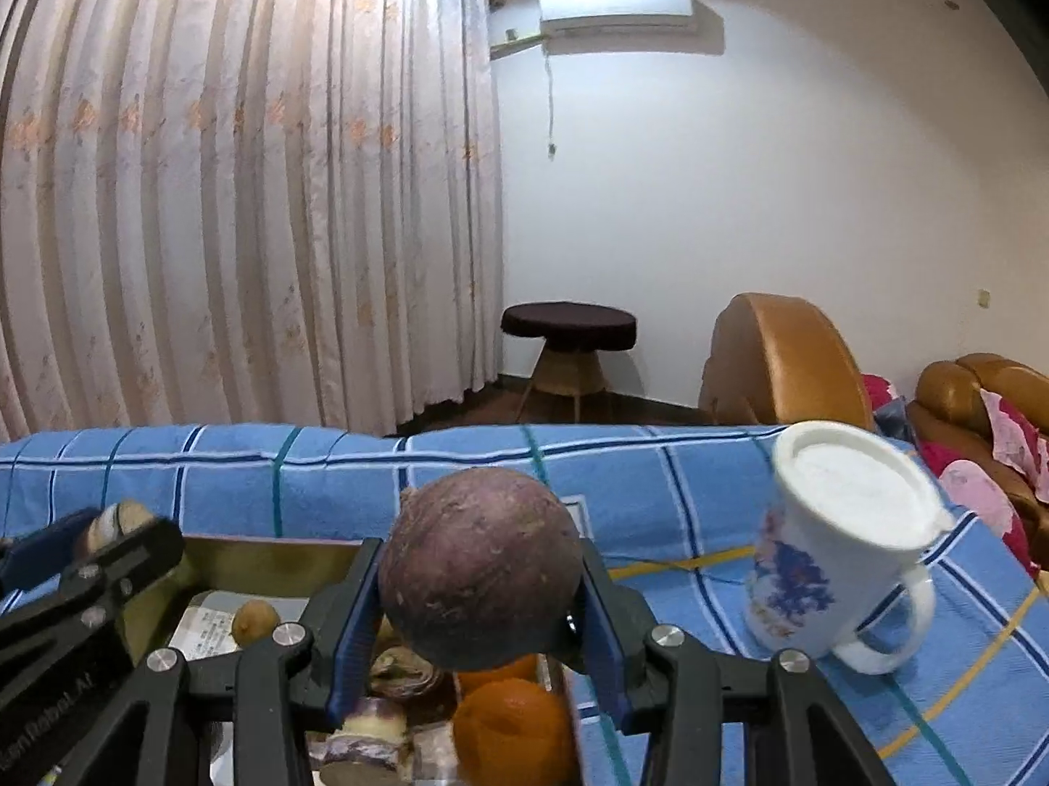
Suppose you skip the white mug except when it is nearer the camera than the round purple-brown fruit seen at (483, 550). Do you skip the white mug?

yes

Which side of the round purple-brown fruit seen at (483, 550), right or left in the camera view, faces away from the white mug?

left

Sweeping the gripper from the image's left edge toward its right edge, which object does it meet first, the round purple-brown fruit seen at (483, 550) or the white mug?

the round purple-brown fruit

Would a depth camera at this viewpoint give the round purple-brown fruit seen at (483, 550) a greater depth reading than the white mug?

no

